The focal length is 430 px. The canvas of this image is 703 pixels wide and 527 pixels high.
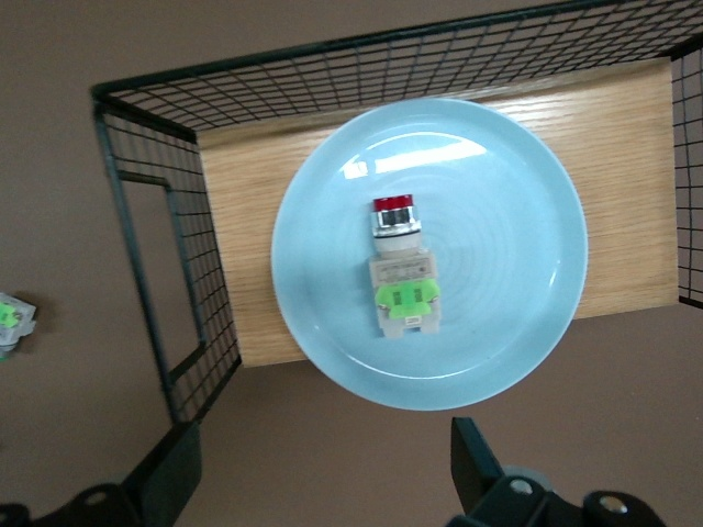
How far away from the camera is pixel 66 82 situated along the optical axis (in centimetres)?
40.2

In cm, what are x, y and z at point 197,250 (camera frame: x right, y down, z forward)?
(-15.7, -1.7, 42.2)

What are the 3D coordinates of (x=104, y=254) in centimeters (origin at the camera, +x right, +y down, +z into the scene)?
(-25.4, -1.4, 42.9)

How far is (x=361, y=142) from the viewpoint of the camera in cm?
24.0

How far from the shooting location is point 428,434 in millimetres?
461

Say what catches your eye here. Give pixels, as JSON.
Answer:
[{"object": "basket", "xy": [143, 275]}]

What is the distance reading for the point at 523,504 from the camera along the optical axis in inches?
3.85

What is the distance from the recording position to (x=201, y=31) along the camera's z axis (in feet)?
1.297

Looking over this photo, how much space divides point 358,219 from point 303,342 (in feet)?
0.266

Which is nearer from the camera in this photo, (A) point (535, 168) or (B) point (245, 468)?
(A) point (535, 168)

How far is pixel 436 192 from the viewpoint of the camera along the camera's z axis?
0.822 ft

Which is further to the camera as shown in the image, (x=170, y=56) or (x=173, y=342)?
(x=173, y=342)

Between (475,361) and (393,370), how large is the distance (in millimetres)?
51

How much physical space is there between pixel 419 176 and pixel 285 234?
85mm

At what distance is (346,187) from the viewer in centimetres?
24.9

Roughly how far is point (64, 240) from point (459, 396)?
0.410m

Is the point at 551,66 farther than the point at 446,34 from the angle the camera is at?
No

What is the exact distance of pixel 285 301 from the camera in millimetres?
253
